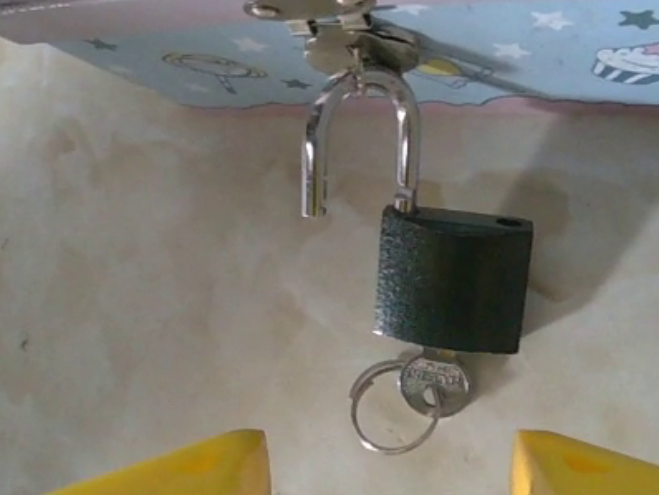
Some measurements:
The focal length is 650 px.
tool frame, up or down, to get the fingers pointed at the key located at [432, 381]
For pointing at the key located at [432, 381], the required vertical shift in the gripper's frame is down.
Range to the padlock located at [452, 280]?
Estimated at 13.3 cm.
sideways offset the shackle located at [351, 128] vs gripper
It comes to 0.9 cm to the left.
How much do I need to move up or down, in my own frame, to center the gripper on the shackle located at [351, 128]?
1.8 cm up.
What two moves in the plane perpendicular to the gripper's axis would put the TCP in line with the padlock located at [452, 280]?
1.3 cm to the right and 0.3 cm up to line up with the padlock located at [452, 280].
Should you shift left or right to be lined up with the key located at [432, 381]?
Right.
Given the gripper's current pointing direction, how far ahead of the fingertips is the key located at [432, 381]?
The key located at [432, 381] is 5.1 cm ahead.
